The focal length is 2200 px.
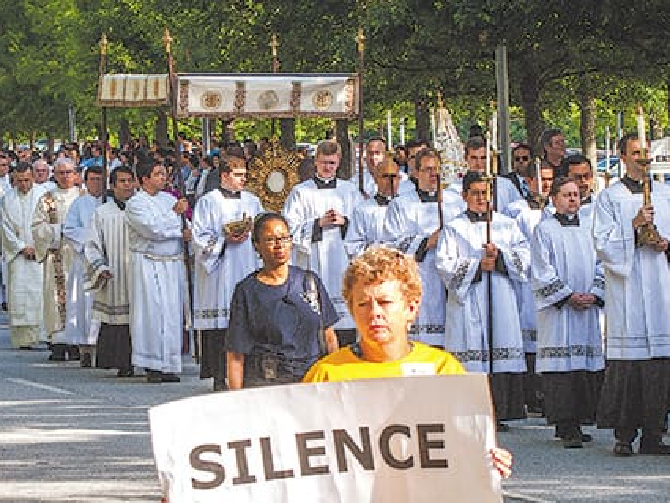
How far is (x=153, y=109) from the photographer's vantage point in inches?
1725

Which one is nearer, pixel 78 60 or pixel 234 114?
pixel 234 114

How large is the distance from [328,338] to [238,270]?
7475 millimetres

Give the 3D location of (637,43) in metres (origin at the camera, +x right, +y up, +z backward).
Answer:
(3.45, 2.37, -25.12)

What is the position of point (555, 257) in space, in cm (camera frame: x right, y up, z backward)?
(135, -4, -1351)

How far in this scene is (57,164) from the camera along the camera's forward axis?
20614mm

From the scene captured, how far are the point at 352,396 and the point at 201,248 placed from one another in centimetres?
1096

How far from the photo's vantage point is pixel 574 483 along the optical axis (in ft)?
37.3

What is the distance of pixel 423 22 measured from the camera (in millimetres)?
24465

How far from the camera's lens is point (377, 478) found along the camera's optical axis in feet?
18.4

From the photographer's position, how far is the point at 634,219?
12.5m

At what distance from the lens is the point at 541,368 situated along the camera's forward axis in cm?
1348

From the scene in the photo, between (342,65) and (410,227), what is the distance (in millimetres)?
13517

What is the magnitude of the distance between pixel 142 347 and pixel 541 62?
1364 cm

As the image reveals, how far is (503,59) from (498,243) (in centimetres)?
862

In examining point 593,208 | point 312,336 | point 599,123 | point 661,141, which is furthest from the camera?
point 599,123

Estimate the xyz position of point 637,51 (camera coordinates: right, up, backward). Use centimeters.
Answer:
(376, 249, -2735)

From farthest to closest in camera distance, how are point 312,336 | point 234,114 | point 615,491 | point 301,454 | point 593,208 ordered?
point 234,114 > point 593,208 > point 615,491 > point 312,336 > point 301,454

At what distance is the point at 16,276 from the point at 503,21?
5.86m

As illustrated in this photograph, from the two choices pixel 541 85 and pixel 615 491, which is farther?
pixel 541 85

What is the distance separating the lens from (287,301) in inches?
366

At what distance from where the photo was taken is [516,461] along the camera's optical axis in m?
12.3
